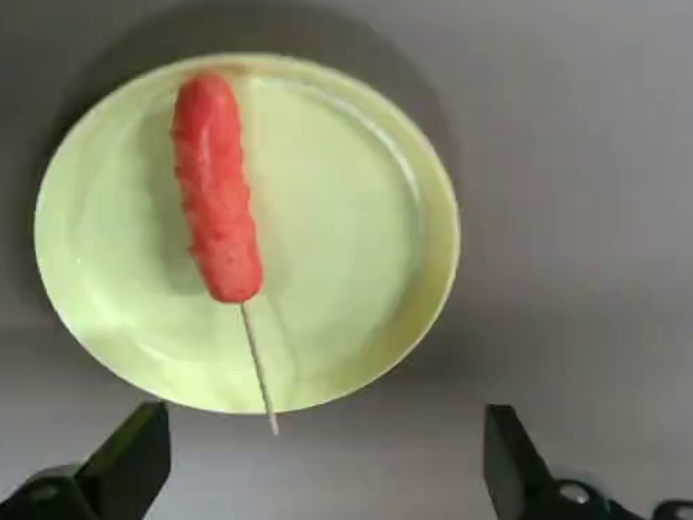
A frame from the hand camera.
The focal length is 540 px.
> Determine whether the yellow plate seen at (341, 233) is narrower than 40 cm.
Yep.
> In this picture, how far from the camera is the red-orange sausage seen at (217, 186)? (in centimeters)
21.1 cm.
